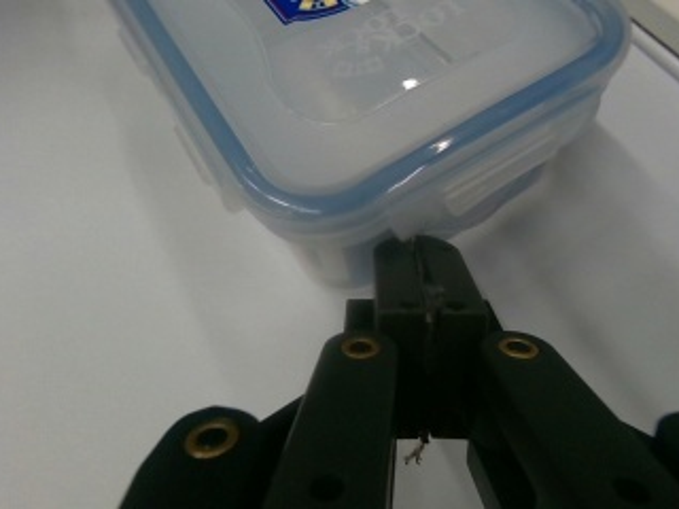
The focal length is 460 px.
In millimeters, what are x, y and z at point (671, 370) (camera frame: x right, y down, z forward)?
(80, 28, 106)

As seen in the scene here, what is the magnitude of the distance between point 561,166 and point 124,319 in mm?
135

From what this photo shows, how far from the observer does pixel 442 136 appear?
86mm

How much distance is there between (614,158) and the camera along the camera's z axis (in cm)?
13.5

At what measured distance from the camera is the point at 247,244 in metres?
0.138

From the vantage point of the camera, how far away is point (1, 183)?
0.531 ft

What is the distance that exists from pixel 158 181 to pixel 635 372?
0.486 feet

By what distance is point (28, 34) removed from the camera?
200mm

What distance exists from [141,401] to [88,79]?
5.11 inches

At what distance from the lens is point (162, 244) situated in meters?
0.142

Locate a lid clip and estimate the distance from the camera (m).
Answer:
(489, 179), 0.095 m

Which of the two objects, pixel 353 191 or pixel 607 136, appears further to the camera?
pixel 607 136

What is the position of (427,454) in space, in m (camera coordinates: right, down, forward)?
(0.020, 0.045, 0.103)

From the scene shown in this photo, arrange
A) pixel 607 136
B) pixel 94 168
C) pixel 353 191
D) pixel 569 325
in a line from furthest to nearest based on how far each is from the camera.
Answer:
pixel 94 168 > pixel 607 136 > pixel 569 325 > pixel 353 191

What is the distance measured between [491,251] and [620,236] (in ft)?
0.118

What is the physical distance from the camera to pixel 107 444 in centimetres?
11.6

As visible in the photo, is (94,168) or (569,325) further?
(94,168)

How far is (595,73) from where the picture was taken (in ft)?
0.293
